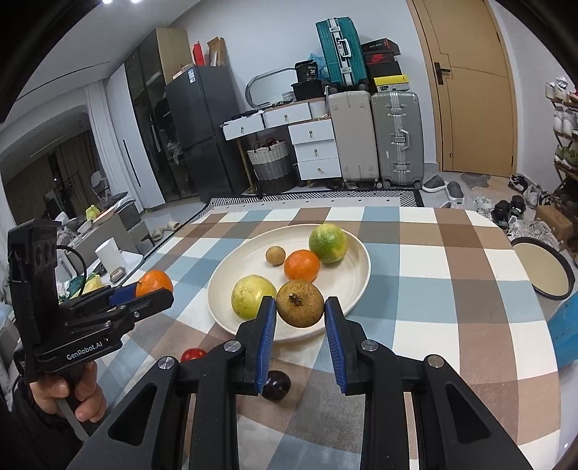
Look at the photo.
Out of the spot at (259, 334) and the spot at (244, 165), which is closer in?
the spot at (259, 334)
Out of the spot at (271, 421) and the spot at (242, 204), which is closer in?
the spot at (271, 421)
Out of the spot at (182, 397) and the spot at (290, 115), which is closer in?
the spot at (182, 397)
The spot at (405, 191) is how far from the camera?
155 cm
